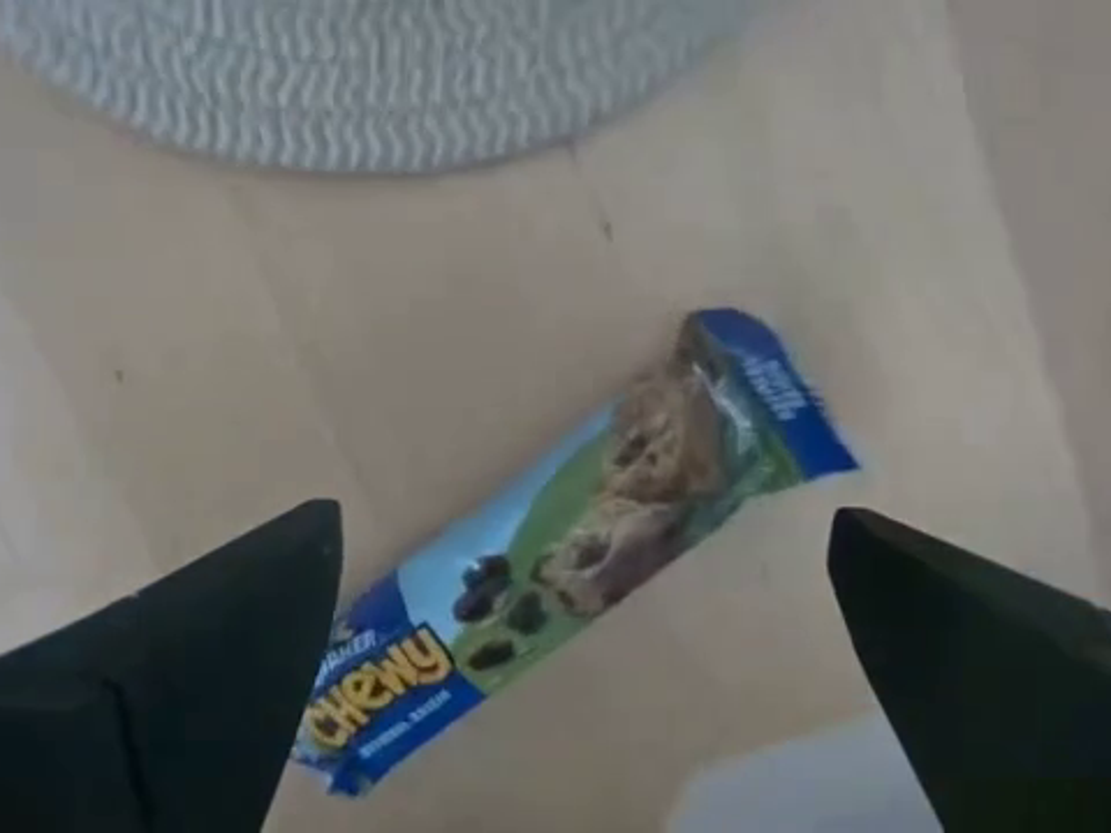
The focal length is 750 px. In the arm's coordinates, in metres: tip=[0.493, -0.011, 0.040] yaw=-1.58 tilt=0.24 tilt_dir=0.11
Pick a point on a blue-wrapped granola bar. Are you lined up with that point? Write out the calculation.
Blue-wrapped granola bar: pixel (577, 556)
Going straight down, the gripper lands at: (576, 494)
Error right in the image ≈ 0.000 m
Error up in the image ≈ -0.012 m
Image right, in the arm's axes = (cos(yaw), sin(yaw)) = (cos(-1.58), sin(-1.58)) = (-0.009, -1.000)
Image up, in the arm's axes = (-sin(yaw), cos(yaw)) = (1.000, -0.009)
Move = error right · image right + error up · image up = 0.000 · (-0.009, -1.000) + (-0.012) · (1.000, -0.009) = (-0.012, 0.000) m
Goal = tip + move = (0.493, -0.011) + (-0.012, 0.000) = (0.481, -0.011) m
Distance to move = √((-0.012)² + 0.000²) = 0.012 m
Lined up (within 0.02 m)? 0.012 < 0.02, so yes
